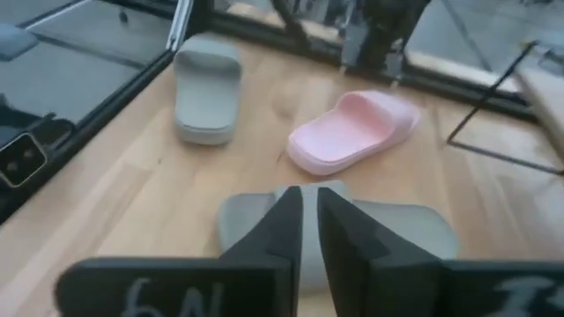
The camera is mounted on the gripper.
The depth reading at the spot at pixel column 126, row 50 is 76 inches.
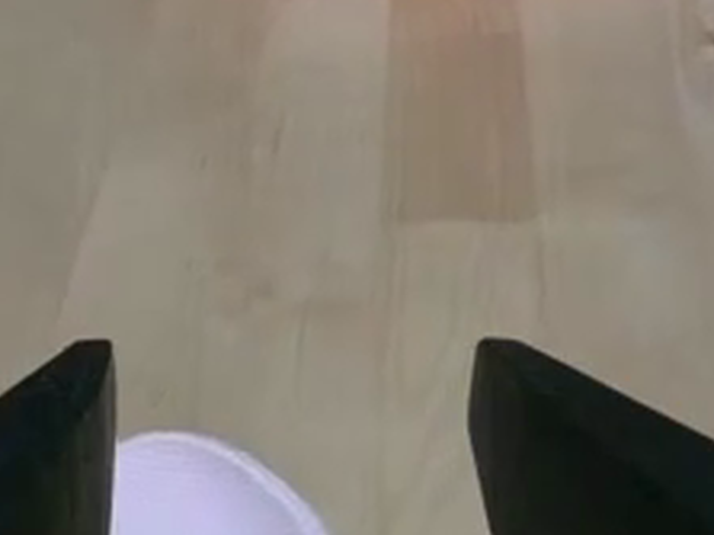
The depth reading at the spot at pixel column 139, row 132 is 15 inches.
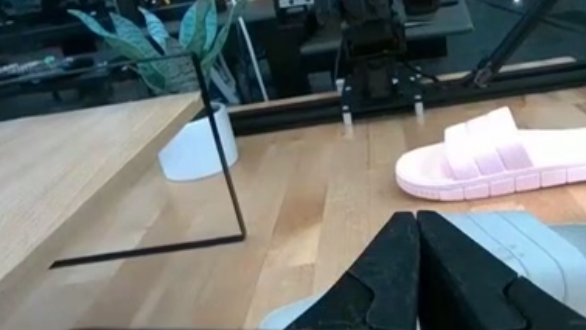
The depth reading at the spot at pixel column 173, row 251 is 21 inches.
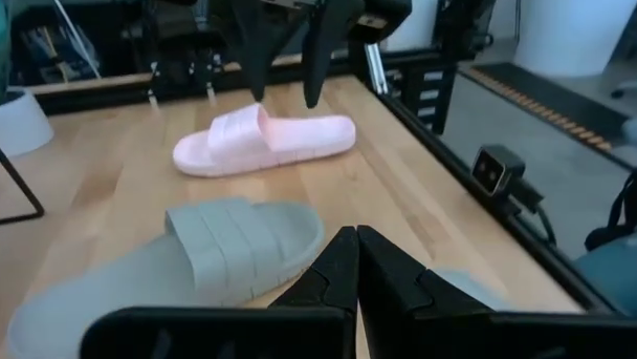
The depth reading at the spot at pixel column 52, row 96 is 26 inches.
